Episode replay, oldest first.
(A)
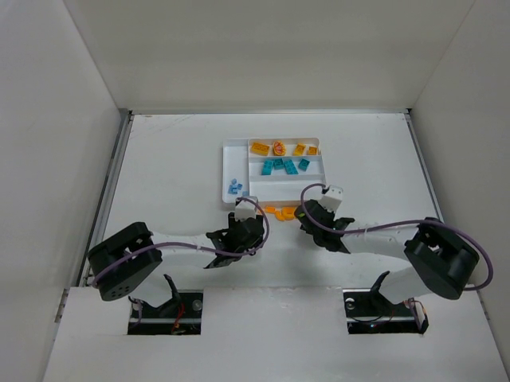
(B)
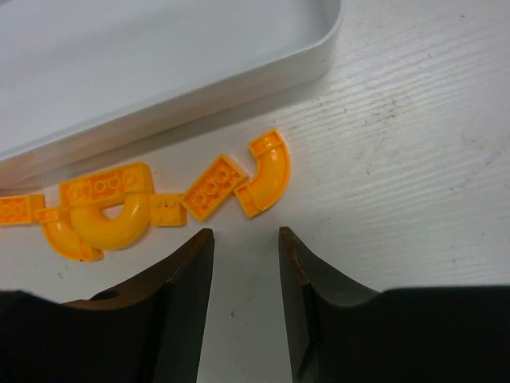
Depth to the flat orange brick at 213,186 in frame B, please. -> Roughly 0.154 m from the viewpoint.
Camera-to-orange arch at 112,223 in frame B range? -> The orange arch at 112,223 in frame B sits about 0.160 m away.
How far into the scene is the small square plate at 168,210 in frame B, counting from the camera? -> 0.157 m.
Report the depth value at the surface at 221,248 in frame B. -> Depth: 0.161 m.
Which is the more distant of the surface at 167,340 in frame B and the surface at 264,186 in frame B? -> The surface at 264,186 in frame B is the more distant one.
